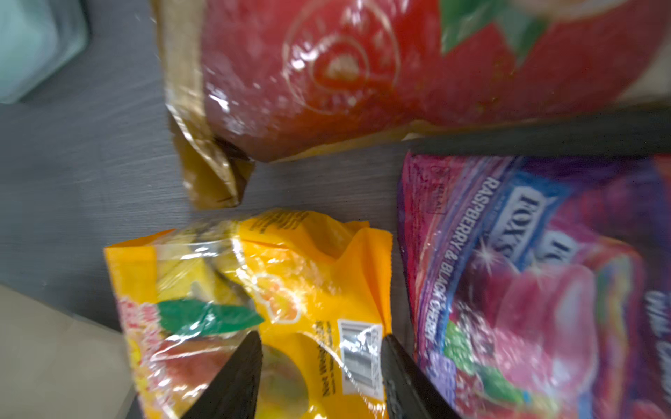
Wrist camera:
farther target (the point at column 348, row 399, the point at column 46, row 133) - The point at column 46, row 133
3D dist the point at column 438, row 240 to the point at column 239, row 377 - 3.7 inches
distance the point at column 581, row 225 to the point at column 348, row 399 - 4.8 inches
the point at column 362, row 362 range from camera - 4.3 inches
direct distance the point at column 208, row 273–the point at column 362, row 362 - 3.4 inches
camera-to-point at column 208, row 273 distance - 4.8 inches
